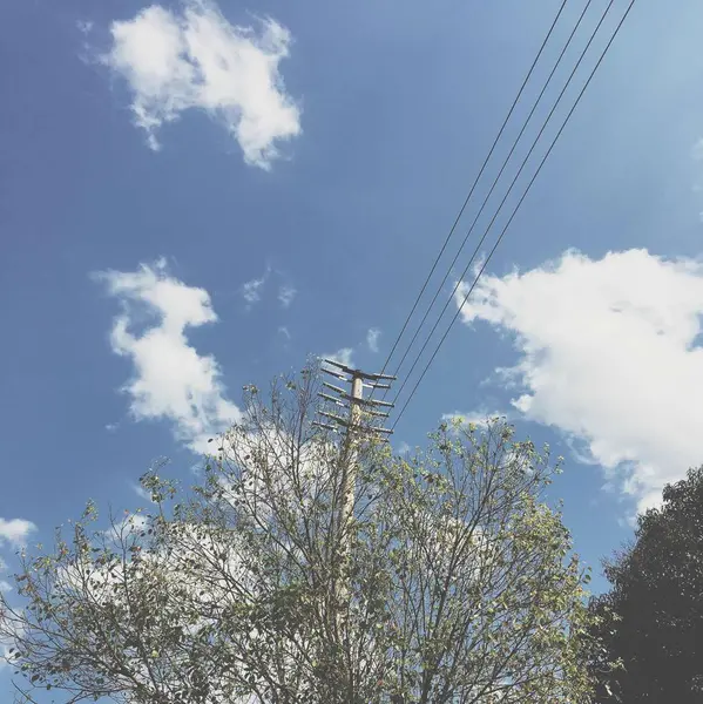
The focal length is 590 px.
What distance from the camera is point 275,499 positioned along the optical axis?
10422 millimetres

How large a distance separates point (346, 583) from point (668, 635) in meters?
13.7

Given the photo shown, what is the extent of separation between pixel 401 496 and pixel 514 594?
239 centimetres

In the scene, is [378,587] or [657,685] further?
[657,685]

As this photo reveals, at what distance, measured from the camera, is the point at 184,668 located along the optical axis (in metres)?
9.03

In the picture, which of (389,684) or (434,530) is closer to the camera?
(389,684)

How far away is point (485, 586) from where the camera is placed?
31.3 feet

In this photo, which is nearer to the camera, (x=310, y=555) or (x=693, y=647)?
(x=310, y=555)

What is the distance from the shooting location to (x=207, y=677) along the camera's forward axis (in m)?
8.93

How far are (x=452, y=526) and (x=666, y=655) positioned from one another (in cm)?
1221

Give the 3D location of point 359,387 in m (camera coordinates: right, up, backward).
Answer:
(0.21, -0.92, -15.16)

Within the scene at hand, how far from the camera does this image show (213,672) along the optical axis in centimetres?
896

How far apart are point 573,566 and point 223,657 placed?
5.87m

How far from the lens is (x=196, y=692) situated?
29.0 feet

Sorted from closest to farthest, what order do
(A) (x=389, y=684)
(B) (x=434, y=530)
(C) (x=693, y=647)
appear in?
1. (A) (x=389, y=684)
2. (B) (x=434, y=530)
3. (C) (x=693, y=647)

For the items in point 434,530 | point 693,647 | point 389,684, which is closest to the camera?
point 389,684

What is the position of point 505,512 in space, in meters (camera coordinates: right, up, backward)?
(2.70, -2.81, -10.31)

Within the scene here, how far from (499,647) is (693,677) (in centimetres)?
1174

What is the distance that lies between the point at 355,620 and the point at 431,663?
51.8 inches

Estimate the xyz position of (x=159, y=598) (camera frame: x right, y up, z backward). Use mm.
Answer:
(-3139, -4029, -9586)

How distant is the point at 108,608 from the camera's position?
9.42 metres

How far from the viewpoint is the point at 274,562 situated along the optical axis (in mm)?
9750

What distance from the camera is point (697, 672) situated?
16.8 meters
